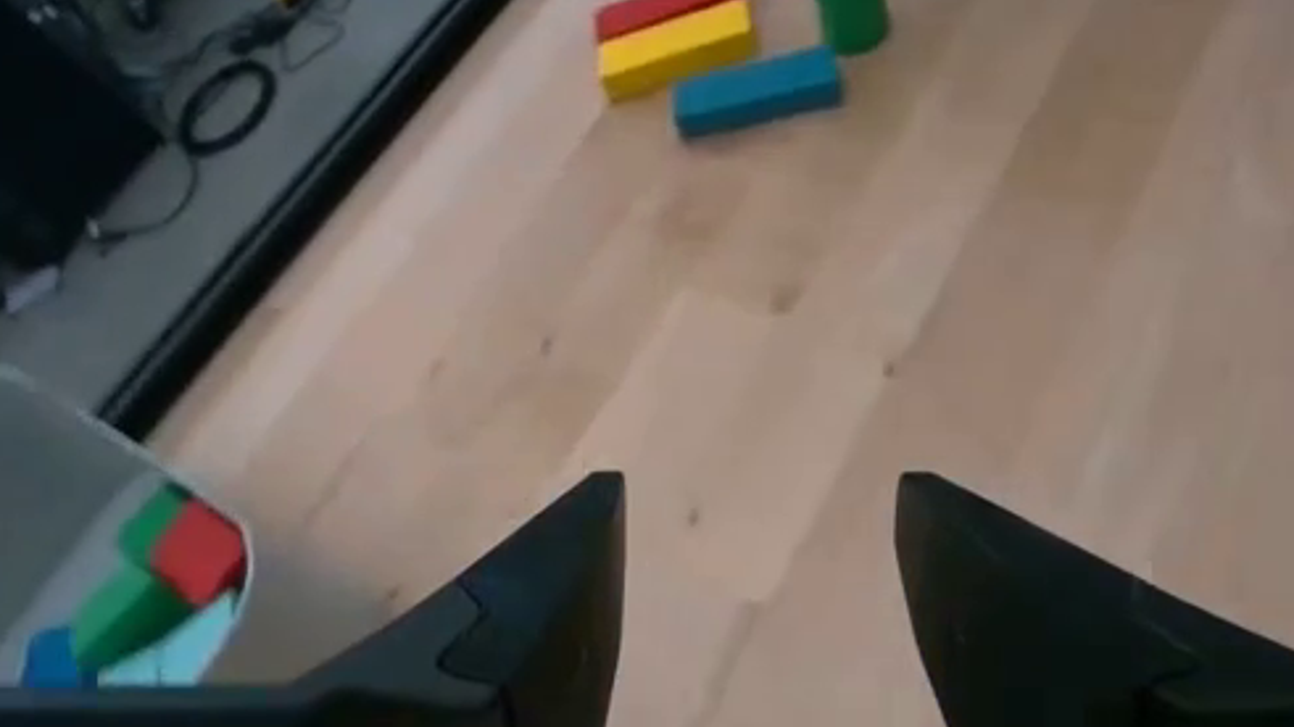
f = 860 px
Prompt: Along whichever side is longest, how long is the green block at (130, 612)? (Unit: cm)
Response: 4.0 cm

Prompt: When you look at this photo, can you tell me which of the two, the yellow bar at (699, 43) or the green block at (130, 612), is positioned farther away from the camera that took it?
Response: The yellow bar

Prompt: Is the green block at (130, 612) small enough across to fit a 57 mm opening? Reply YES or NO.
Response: YES

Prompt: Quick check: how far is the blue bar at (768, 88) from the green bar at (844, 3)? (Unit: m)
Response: 0.046 m

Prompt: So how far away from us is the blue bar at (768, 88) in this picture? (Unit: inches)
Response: 14.4 in

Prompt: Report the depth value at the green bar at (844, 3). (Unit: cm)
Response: 35.7 cm

